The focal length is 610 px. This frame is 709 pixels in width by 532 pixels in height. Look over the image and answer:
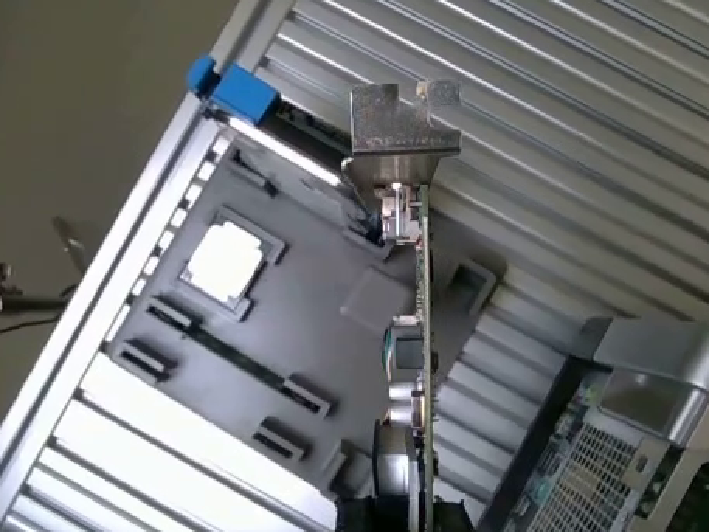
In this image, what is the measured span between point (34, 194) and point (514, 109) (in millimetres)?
1191

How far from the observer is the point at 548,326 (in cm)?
43.7

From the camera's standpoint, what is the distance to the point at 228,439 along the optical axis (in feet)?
1.42

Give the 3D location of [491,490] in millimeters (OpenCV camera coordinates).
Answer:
(97, 160, 428)

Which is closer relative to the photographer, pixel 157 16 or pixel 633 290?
pixel 633 290

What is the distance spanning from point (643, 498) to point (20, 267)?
133.8 centimetres

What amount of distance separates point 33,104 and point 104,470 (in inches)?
45.82

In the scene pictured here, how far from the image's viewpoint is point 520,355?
0.44 metres

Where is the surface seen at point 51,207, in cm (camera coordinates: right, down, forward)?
(-65.3, -12.7, 131.5)

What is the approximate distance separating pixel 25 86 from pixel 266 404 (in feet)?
4.06

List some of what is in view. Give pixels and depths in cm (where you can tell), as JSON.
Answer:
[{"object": "gpu", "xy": [411, 300]}, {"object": "grey tray", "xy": [309, 300], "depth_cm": 43.7}]

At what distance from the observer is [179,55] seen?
4.376 feet

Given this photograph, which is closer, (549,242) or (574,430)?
(574,430)

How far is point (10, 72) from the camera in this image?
4.447 ft

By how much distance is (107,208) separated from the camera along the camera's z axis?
1304 mm

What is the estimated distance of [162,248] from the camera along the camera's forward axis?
45.1 centimetres

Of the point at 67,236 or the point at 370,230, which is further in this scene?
the point at 67,236

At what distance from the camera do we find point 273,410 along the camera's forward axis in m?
0.43
